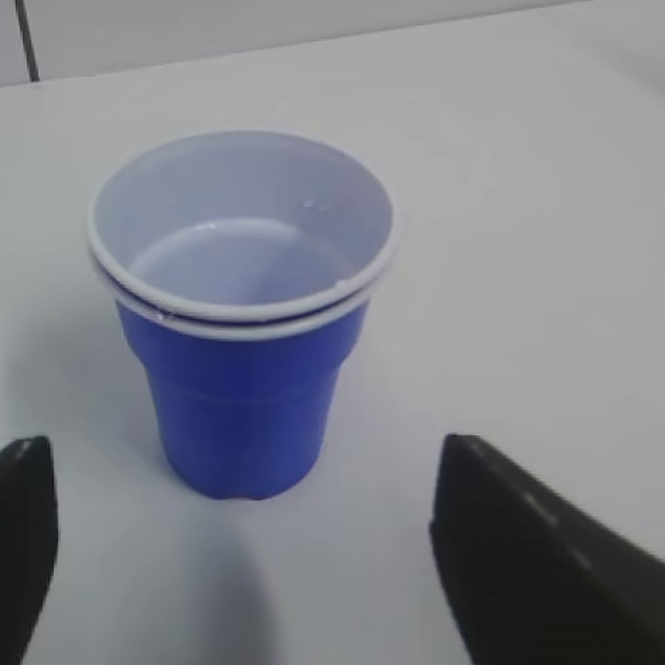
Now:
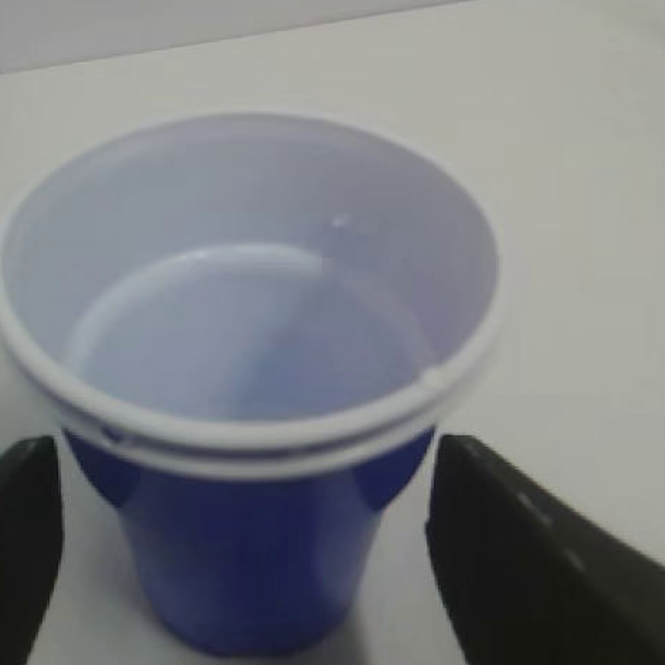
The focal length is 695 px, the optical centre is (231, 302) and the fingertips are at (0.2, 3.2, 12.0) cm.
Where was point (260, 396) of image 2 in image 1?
[248, 301]
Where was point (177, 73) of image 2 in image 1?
[192, 82]
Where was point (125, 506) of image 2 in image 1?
[159, 370]
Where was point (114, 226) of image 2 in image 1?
[156, 204]
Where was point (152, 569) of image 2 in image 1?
[174, 421]
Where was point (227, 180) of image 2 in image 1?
[233, 175]
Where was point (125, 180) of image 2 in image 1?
[165, 175]
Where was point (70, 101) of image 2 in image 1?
[103, 105]
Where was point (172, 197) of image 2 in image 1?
[195, 186]
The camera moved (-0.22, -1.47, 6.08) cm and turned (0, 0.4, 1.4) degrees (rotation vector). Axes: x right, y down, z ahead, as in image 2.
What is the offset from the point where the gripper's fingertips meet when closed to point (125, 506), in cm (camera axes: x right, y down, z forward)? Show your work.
Same point in image 1: (159, 370)
Lens distortion: small
Without the rotation = (159, 370) rotated by (0, -0.4, -1.4) degrees = (156, 372)
Shift in y = 372 - 506 = -134 px
Pixels from centre = 372 - 302 = 70 px
Depth = (focal length * move down - pixels from centre * move ahead) / shift = (695 * (-1.47) - 70 * 6.08) / (-134) = (-1021.65 - 425.6) / (-134) = -1447.25 / (-134) = 10.8 cm
Right of the camera = (x - centre x) * depth / focal length = (125 - 231) * 10.8 / 695 = -1.6 cm
Down from the camera = (y - centre y) * depth / focal length = (506 - 302) * 10.8 / 695 = 3.2 cm
Offset = (right, down, depth) - fingertips = (-1.6, 3.2, 10.8) - (0.2, 3.2, 12.0) = (-1.8, 0.0, -1.2) cm
If I closed now, would that point be between the fingertips? yes
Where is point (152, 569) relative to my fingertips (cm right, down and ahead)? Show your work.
Same point in image 1: (174, 421)
Lens distortion: small
Without the rotation = (174, 421) rotated by (0, -0.4, -1.4) degrees = (172, 422)
Shift in y = 422 - 569 = -147 px
Pixels from centre = 422 - 302 = 120 px
Depth = (focal length * move down - pixels from centre * move ahead) / shift = (695 * (-1.47) - 120 * 6.08) / (-147) = (-1021.65 - 729.6) / (-147) = -1751.25 / (-147) = 11.9 cm
Right of the camera = (x - centre x) * depth / focal length = (152 - 231) * 11.9 / 695 = -1.4 cm
Down from the camera = (y - centre y) * depth / focal length = (569 - 302) * 11.9 / 695 = 4.6 cm
Offset = (right, down, depth) - fingertips = (-1.4, 4.6, 11.9) - (0.2, 3.2, 12.0) = (-1.6, 1.4, -0.1) cm
If I closed now, would that point be between the fingertips? maybe
